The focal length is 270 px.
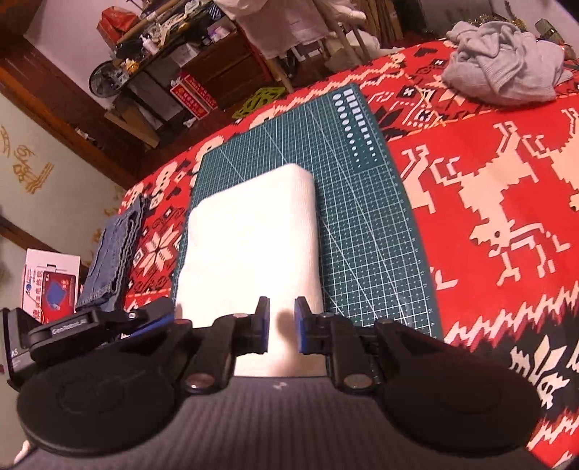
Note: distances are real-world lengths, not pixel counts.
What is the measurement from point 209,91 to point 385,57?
5.902ft

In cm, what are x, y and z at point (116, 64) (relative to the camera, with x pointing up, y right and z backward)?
(146.3, -138.1, -157.7)

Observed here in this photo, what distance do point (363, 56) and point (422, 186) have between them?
124.1cm

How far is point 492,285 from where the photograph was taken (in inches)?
6.08

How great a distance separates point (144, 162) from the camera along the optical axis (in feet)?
7.560

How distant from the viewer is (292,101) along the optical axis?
420 millimetres

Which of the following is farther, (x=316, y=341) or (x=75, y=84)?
(x=75, y=84)

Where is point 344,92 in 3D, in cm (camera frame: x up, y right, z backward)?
(22.1, 9.5, -35.6)

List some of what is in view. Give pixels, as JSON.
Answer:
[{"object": "folded white cloth", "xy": [250, 231]}]

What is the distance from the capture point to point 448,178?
0.213 meters

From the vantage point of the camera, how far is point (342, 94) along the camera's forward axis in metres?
0.356

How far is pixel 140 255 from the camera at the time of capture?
44.5 cm

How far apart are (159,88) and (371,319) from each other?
2.571 metres

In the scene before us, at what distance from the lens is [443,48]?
11.52 inches

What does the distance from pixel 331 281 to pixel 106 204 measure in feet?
6.386

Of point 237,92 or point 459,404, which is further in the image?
point 237,92

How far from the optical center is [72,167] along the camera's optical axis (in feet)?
4.570

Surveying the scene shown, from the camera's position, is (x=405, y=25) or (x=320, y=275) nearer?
(x=320, y=275)
